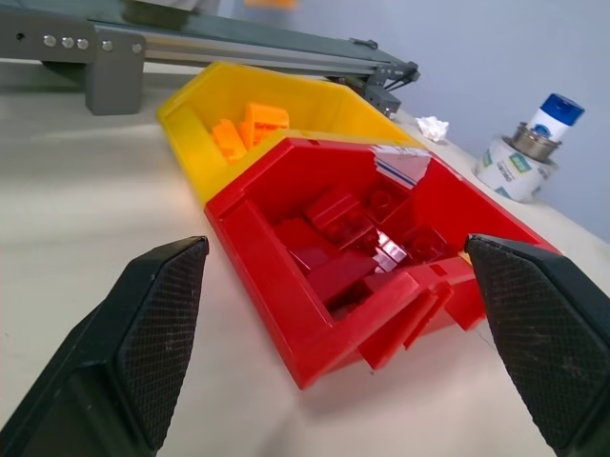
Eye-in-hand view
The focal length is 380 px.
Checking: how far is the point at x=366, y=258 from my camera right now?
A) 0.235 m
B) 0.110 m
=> A) 0.235 m
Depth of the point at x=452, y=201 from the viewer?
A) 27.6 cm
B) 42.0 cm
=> A) 27.6 cm
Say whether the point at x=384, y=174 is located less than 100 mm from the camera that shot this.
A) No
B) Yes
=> A) No
